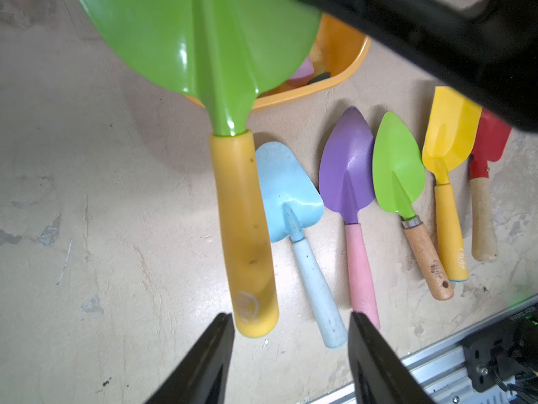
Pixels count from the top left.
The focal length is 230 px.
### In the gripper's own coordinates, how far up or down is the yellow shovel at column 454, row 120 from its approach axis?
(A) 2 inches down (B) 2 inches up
(B)

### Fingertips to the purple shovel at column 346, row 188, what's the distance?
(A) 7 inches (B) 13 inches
(A)

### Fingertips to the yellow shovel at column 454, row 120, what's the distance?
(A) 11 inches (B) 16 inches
(A)

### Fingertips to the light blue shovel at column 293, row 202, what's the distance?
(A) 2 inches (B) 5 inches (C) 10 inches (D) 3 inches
(B)

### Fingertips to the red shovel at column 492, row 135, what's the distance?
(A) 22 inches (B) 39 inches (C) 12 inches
(C)

